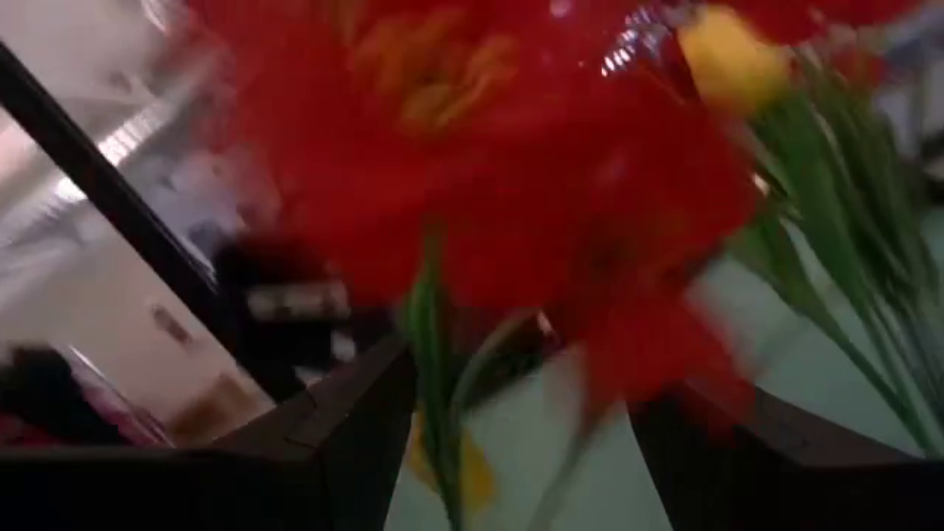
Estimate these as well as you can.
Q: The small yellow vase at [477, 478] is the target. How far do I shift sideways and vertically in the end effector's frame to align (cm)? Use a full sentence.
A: In the gripper's own frame, pointing the fingers straight at the small yellow vase at [477, 478] calls for a shift of 1.1 cm left and 32.6 cm down.
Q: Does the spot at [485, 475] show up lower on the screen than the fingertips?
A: Yes.
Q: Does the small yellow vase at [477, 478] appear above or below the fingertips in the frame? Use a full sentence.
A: In the frame, the small yellow vase at [477, 478] is below the fingertips.
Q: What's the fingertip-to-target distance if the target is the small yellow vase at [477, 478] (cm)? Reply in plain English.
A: Straight-line range from the fingertips to the small yellow vase at [477, 478]: 43.9 cm.
